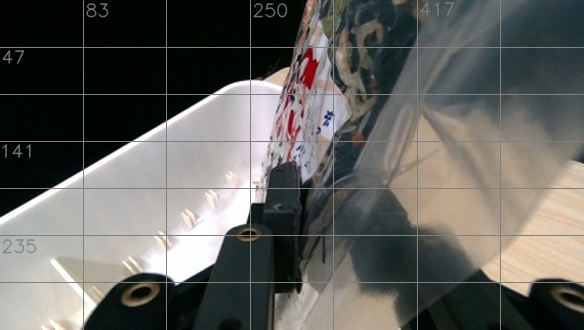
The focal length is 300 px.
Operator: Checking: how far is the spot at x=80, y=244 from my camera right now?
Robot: 185 millimeters from the camera.
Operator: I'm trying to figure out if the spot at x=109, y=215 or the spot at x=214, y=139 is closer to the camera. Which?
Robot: The spot at x=109, y=215 is the nearer one.
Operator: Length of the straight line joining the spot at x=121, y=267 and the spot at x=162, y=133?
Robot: I get 100 millimeters.
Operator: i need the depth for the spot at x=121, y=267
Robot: Approximately 212 millimeters.
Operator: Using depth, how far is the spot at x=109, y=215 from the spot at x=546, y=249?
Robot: About 320 millimeters.
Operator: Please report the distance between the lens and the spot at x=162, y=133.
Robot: Close to 215 millimeters.
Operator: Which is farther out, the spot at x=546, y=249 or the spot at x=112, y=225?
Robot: The spot at x=546, y=249 is deeper.
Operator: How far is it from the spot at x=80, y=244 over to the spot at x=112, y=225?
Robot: Best guess: 20 millimeters.
